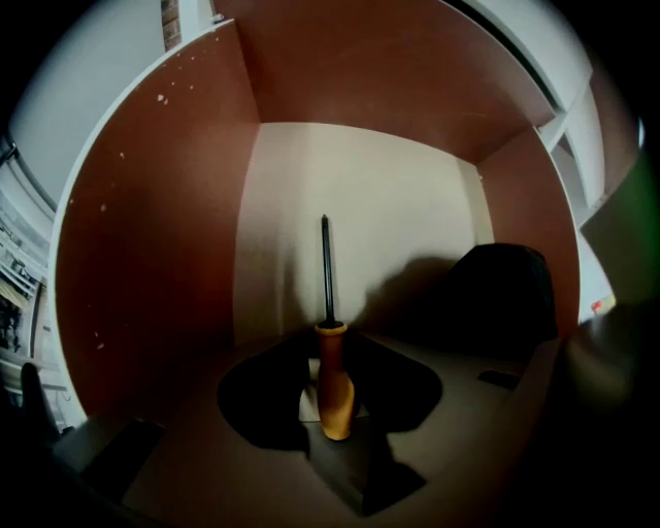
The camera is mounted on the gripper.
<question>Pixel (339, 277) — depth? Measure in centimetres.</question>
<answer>Looks like 10.5 centimetres.</answer>
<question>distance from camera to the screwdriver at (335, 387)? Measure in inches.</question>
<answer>3.5 inches or so.</answer>
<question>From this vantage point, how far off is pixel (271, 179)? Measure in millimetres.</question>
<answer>107 millimetres, roughly.</answer>
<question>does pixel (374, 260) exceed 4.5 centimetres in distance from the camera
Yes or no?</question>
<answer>Yes</answer>
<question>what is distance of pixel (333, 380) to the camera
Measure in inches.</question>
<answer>Close to 3.6 inches.</answer>
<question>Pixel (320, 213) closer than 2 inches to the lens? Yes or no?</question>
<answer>No</answer>
